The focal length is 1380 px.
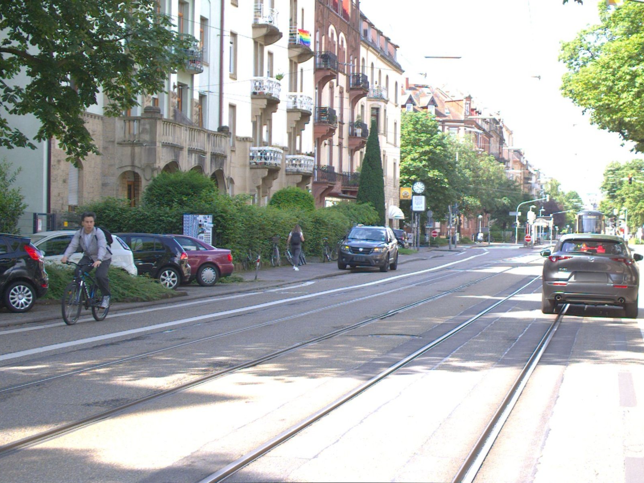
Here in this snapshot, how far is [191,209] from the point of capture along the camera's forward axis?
1748 inches

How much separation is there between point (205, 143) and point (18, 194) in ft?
50.4

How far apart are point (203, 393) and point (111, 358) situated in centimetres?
340

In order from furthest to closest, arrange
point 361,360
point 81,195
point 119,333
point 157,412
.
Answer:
point 81,195
point 119,333
point 361,360
point 157,412

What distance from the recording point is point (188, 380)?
13600 mm

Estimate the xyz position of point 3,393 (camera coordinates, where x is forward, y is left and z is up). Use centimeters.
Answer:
(1223, 282, -134)

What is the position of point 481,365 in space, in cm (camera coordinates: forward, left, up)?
(1573, -183, -140)

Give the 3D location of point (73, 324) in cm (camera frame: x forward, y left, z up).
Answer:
(2194, 396, -131)

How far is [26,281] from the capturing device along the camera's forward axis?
970 inches

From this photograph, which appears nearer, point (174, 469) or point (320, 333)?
point (174, 469)

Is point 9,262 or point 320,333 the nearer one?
point 320,333

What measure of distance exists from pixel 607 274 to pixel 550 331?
3.78 metres

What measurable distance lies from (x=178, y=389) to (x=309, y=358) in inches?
134

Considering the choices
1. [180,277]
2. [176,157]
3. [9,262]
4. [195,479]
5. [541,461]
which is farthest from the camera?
[176,157]

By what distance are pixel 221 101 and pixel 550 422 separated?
53.0m

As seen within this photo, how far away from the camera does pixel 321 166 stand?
3070 inches

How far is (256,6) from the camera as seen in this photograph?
2696 inches

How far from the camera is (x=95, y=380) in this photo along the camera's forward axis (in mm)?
13368

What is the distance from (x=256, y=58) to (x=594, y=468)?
2393 inches

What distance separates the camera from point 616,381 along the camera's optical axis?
557 inches

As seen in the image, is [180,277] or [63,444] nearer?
[63,444]

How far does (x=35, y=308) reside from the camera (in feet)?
80.6

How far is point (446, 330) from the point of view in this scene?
69.0 feet
